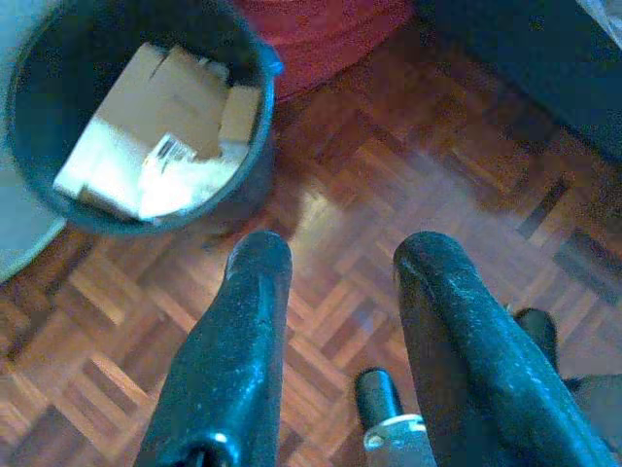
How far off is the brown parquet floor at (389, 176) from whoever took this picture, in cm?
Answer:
Estimated at 65.3 centimeters.
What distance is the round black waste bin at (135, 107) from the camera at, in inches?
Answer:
Around 18.1 inches.
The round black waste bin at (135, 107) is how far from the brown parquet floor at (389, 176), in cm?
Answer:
Best guess: 39.2 centimeters.
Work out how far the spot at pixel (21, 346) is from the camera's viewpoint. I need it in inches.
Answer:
Roughly 25.2 inches from the viewpoint.
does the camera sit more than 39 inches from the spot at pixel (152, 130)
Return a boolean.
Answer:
false
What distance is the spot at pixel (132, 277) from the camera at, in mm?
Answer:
The depth is 644 millimeters.
